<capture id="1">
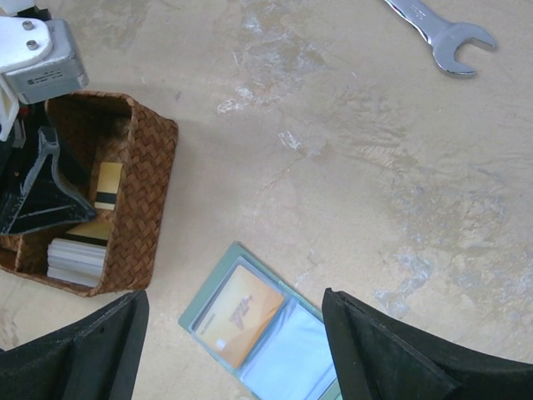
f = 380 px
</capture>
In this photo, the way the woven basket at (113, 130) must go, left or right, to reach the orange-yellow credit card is right.
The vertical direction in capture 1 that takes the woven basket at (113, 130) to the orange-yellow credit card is down.
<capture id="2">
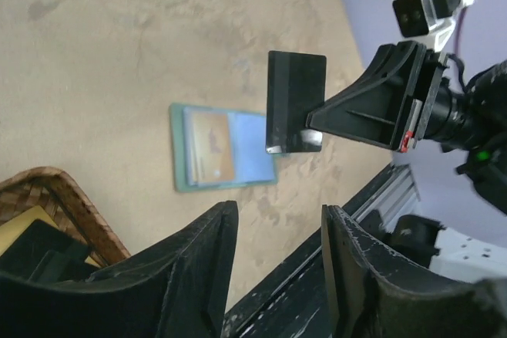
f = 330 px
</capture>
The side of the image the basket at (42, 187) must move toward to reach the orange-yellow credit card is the right.
